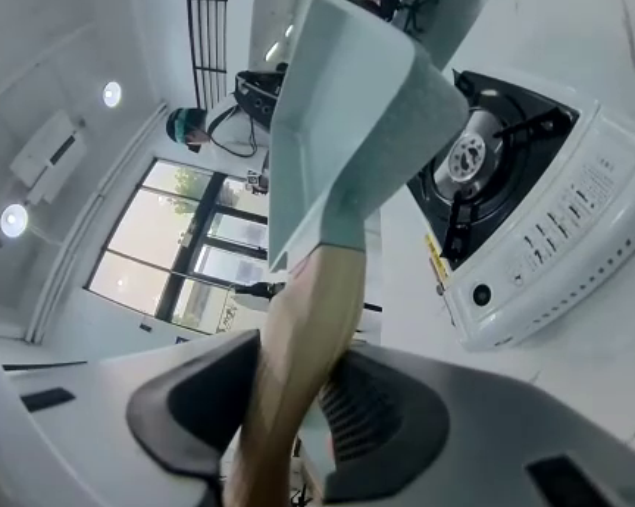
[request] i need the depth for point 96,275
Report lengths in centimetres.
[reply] 313.6
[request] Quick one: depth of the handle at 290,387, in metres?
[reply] 0.075
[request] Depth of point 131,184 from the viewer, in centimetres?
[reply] 379.3
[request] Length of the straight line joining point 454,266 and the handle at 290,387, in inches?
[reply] 10.5
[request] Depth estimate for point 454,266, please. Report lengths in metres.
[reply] 0.267
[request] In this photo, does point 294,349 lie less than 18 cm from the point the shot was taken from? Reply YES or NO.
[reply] YES
